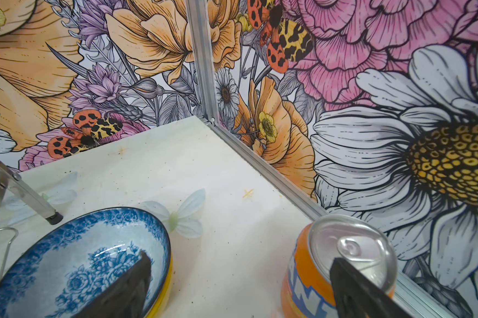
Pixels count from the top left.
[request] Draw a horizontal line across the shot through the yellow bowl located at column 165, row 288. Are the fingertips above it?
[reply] Yes
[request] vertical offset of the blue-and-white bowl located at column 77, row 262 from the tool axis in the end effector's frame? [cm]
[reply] Down by 7.3 centimetres
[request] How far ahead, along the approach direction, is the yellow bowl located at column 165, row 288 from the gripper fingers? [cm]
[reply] 3.3 centimetres
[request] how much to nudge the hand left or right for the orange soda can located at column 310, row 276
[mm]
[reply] Right by 46 millimetres
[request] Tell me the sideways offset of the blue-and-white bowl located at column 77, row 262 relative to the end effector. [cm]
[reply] Left by 15.8 centimetres
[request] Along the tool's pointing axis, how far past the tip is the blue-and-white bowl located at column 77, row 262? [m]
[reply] 0.059 metres
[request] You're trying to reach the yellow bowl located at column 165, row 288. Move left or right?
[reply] Left
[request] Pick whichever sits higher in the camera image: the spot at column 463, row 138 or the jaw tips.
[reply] The spot at column 463, row 138
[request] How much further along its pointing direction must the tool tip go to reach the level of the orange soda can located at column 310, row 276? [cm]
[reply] 1.3 centimetres
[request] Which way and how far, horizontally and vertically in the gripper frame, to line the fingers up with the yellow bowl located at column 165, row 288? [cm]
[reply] Left by 6.1 centimetres, down by 6.9 centimetres
